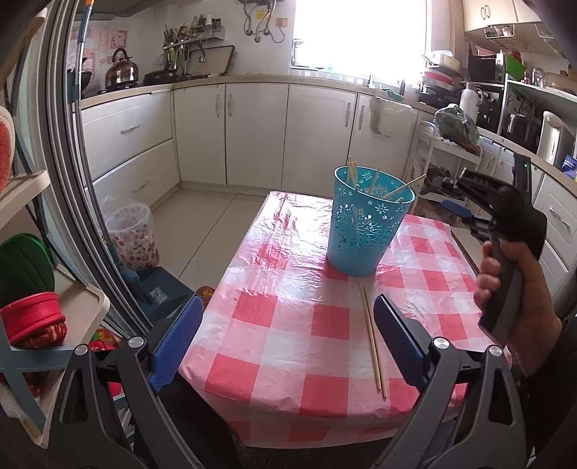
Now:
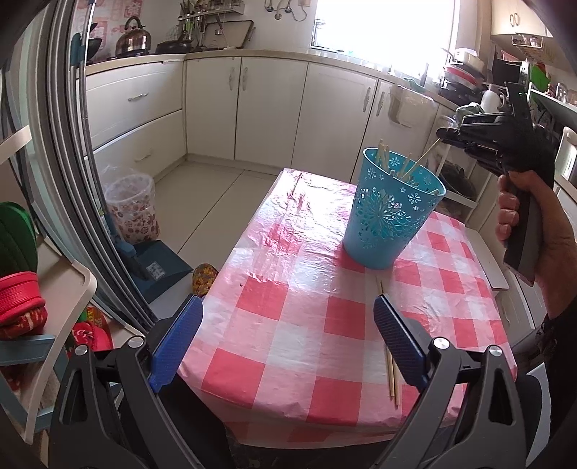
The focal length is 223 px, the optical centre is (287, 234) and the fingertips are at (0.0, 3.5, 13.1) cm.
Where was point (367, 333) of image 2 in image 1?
[352, 334]
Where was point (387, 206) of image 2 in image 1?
[359, 218]
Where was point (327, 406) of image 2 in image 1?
[317, 400]
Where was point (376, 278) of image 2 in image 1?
[359, 284]
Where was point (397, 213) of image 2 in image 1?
[369, 223]
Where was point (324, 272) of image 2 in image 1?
[310, 283]
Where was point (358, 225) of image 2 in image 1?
[336, 238]
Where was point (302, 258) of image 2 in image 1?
[289, 272]
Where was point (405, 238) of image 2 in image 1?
[381, 245]
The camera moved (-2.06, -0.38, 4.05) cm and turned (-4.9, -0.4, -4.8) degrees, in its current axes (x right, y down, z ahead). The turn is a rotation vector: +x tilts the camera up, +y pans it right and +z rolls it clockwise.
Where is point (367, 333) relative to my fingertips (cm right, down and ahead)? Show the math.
In image 1: (352, 334)
Lens distortion: too large to triangulate
Estimated depth ~ 25.1 cm
Right of the camera ~ 10.3 cm
Down from the camera ~ 12.5 cm
From the fingertips = (right, down, depth) - fingertips = (10.3, 12.5, 25.1) - (0.0, 3.5, 13.1) = (10.3, 9.0, 12.0) cm
If I closed now, would that point be between the fingertips? no
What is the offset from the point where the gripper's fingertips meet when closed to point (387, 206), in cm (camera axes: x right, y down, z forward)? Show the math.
In image 1: (359, 218)
Lens distortion: too large to triangulate
Estimated depth ~ 26.2 cm
Right of the camera ~ 12.8 cm
Down from the camera ~ -3.6 cm
From the fingertips = (right, down, depth) - fingertips = (12.8, -3.6, 26.2) - (0.0, 3.5, 13.1) = (12.8, -7.1, 13.1) cm
If I closed now, would that point be between the fingertips? no
